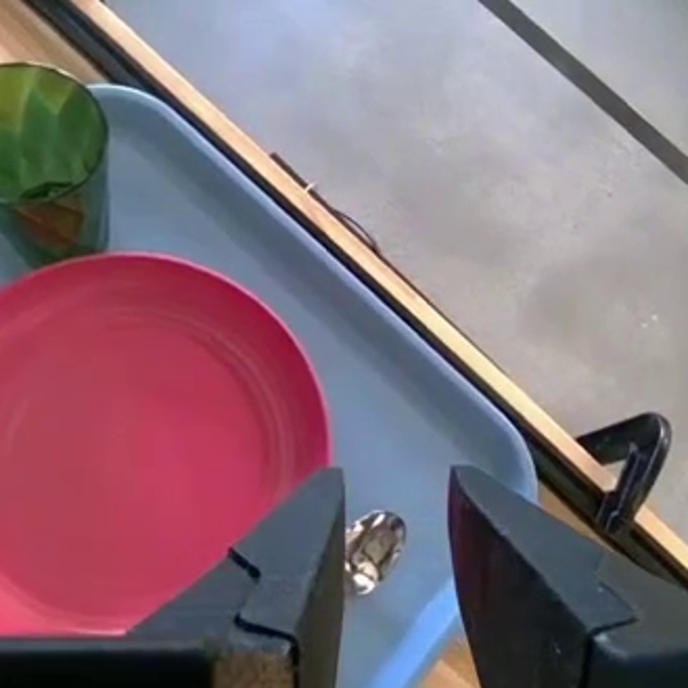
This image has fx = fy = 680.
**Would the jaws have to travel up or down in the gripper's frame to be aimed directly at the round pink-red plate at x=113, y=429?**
down

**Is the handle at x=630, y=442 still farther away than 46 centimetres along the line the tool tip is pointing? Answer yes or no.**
No.

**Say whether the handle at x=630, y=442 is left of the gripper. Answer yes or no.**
No.

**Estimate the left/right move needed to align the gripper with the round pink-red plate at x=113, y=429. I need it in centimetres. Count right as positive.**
-15.3

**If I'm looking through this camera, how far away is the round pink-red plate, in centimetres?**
43.5

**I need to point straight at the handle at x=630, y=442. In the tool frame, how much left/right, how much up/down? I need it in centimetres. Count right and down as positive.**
[20.4, 16.3]

